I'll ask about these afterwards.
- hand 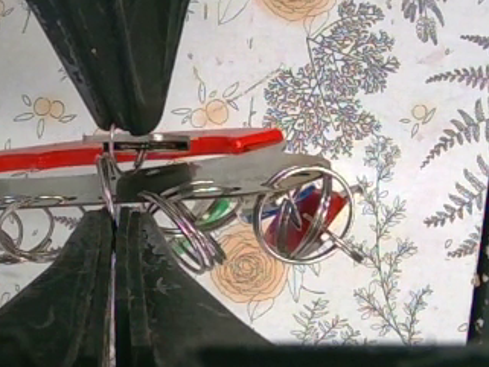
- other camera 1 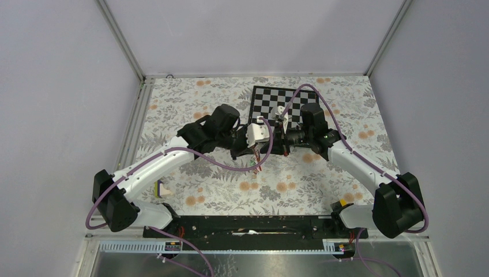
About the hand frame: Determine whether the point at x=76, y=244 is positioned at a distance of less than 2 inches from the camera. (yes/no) No
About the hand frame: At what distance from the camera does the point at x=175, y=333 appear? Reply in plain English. The point at x=175, y=333 sits about 3.1 inches away.
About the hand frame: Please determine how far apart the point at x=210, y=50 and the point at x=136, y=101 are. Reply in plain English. They're about 8.5 inches apart.
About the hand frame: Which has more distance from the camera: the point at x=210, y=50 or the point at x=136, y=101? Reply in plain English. That's the point at x=210, y=50.
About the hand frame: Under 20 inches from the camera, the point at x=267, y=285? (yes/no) Yes
